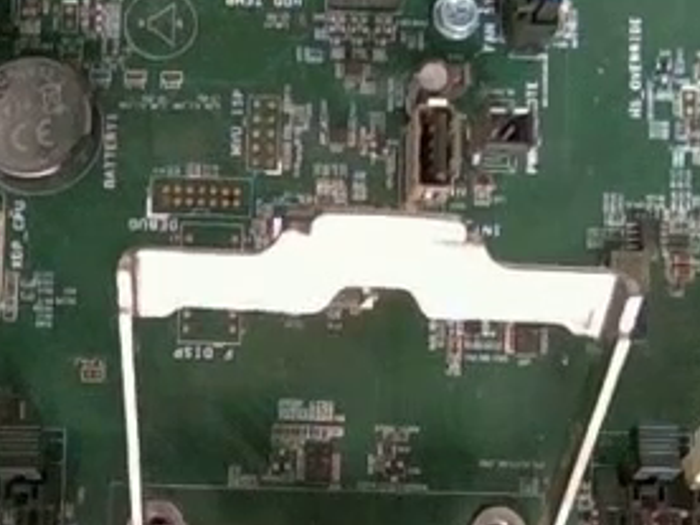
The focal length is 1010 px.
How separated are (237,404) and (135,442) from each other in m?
0.020

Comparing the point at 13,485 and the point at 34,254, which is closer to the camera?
the point at 13,485

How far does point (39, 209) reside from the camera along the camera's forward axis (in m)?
0.167

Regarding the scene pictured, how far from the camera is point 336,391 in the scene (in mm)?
165

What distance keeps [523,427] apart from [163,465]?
0.060 metres

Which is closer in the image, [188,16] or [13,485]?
[13,485]

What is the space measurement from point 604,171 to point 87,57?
90mm

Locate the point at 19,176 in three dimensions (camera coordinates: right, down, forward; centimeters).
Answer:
(-5.4, -1.4, 16.3)

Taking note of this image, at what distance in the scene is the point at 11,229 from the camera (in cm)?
16.5

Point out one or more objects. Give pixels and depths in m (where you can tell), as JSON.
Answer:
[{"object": "cpu cover", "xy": [379, 272]}, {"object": "green motherboard", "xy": [290, 102], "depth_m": 0.174}]

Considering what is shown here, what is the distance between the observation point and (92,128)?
0.547ft

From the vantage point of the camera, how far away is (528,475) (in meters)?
0.166

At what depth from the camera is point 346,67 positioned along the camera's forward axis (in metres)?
0.176

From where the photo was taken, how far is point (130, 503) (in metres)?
0.152

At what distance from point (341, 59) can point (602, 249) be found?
0.055 m

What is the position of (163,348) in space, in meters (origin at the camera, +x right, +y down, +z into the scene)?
(-0.031, 0.014, 0.164)

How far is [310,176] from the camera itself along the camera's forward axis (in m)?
0.172
